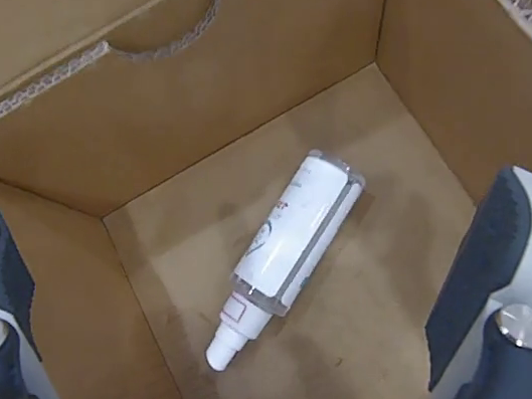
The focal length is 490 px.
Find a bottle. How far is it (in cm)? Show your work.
Pixel: (291, 246)
Edge pixels: (212, 369), (342, 161)
Span in pixels = sqrt((342 - 212)**2 + (369 - 161)**2) = 245 px
Actual span ~ 13.5 cm
Distance from the camera = focal length * actual span / span in pixels = 490 * 13.5 / 245 = 27.0 cm
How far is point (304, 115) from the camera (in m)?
0.328
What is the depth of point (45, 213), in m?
0.258
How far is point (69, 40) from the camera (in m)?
0.183
